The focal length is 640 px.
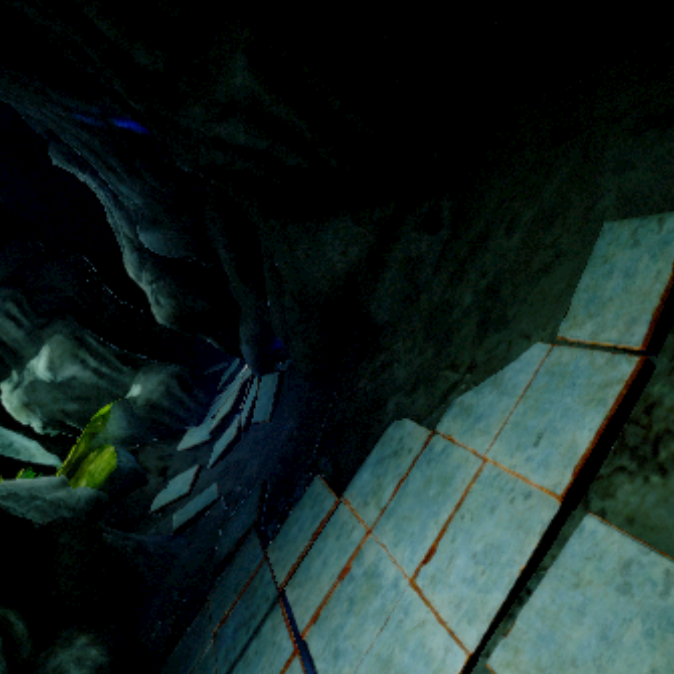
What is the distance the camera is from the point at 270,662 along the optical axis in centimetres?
444

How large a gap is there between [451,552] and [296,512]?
2.45m

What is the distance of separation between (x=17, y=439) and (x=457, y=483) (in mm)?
13325

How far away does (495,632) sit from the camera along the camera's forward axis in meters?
2.82

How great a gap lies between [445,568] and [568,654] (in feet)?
3.49

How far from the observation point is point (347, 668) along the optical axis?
143 inches

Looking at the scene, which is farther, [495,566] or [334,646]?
[334,646]

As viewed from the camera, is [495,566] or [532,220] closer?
[495,566]

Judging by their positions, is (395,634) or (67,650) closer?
(395,634)

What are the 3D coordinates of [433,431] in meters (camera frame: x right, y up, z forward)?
(0.69, -0.66, 4.41)

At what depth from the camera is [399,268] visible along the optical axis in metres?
6.03

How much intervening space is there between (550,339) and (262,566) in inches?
134

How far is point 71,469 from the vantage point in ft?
42.8

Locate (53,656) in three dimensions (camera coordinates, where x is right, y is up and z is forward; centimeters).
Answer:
(-190, -221, 482)

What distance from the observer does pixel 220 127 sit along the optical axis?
21.8 ft

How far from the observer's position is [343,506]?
4.97 meters

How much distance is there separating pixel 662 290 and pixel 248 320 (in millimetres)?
7735

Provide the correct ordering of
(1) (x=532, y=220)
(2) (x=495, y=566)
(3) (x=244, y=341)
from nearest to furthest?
(2) (x=495, y=566), (1) (x=532, y=220), (3) (x=244, y=341)

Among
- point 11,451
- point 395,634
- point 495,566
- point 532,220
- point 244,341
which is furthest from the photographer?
point 11,451

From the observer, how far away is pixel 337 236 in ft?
21.0

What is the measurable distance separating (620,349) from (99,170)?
865 centimetres

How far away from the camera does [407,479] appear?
4.34 metres

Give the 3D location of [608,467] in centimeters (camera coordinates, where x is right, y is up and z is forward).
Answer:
(128, -62, 285)
